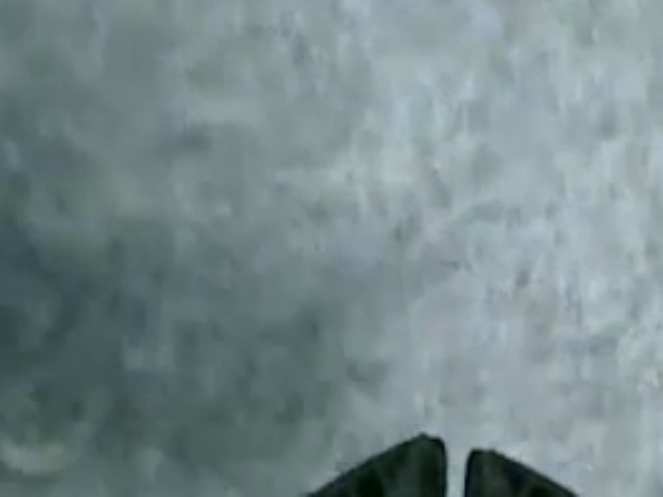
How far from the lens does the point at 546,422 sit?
15.1 cm

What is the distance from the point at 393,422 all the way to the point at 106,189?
0.165 ft

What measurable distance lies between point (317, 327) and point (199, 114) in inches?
1.30

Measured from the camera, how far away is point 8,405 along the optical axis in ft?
0.545

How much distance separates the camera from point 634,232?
0.148 m

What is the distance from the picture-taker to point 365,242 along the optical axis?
156mm

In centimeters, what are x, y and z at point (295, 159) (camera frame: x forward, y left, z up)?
(15.7, 0.5, 1.2)

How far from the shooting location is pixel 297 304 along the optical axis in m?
0.158

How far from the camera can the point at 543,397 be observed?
151 mm

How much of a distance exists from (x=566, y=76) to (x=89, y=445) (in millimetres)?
83

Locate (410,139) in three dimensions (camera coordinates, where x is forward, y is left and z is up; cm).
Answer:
(15.4, -1.1, 1.5)

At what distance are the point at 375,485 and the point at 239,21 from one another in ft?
0.236

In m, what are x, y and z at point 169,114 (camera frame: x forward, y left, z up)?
(0.161, 0.022, 0.018)

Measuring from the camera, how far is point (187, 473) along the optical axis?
0.161 m

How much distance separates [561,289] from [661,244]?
1.5 centimetres

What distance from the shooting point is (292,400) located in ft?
0.519

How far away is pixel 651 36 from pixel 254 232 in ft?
0.197

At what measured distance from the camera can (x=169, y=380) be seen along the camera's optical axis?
0.530ft
